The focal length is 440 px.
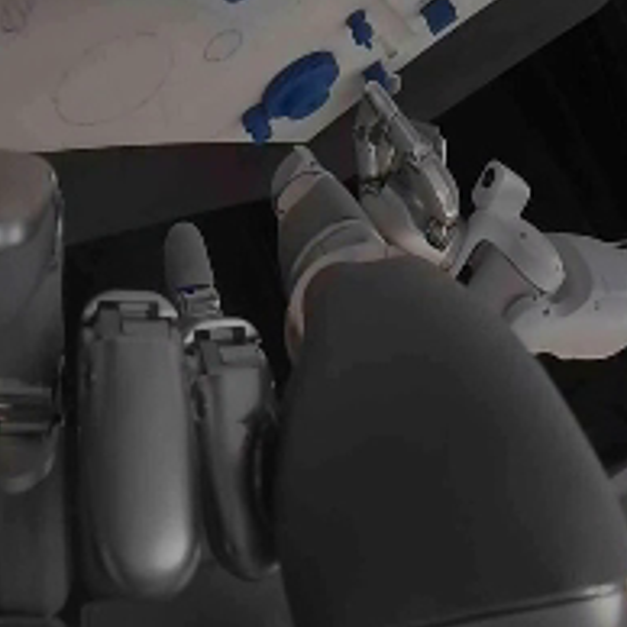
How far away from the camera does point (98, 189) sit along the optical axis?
11.43 inches

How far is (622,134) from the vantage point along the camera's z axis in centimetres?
117.4

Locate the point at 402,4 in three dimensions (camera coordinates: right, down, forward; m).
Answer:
(0.061, -0.167, 0.262)

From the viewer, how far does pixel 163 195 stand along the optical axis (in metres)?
0.387

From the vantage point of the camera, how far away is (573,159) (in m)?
1.213

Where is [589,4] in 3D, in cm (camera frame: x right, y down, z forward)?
(44.0, -38.5, 53.7)

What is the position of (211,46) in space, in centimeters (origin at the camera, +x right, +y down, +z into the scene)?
(-5.5, -11.5, 21.3)

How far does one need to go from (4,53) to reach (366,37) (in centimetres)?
21.7

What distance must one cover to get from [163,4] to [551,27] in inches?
25.40

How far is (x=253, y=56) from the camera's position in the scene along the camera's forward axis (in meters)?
0.246

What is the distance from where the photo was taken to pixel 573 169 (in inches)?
47.82

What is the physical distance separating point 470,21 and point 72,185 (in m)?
0.385

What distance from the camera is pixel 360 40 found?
0.267 metres

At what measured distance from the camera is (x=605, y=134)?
1.185 m

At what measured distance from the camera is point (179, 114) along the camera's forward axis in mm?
259

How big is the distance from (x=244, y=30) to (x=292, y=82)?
0.240ft
